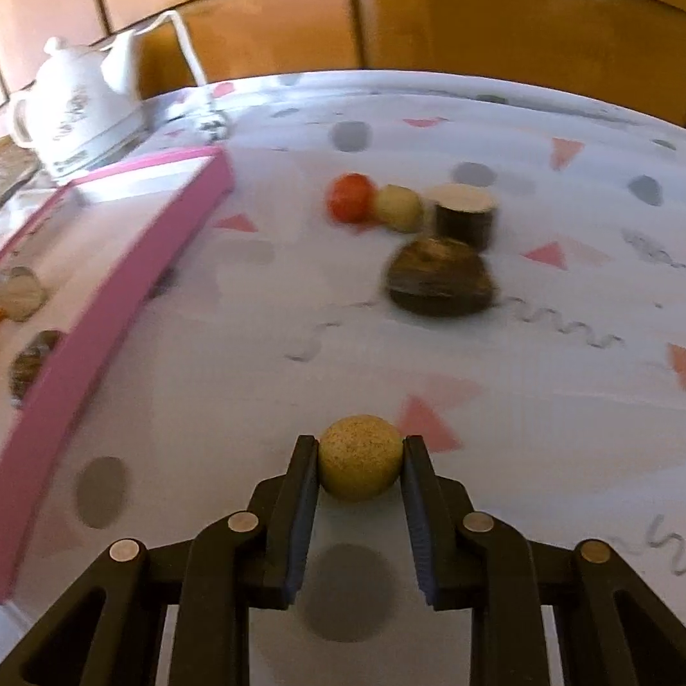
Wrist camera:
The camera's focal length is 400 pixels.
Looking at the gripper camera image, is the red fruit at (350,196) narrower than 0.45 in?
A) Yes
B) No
B)
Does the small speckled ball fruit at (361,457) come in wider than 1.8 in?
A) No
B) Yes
A)
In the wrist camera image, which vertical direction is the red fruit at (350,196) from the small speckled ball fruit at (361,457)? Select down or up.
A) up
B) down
A)
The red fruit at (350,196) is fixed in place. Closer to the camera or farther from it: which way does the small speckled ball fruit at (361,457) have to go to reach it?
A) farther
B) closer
A)
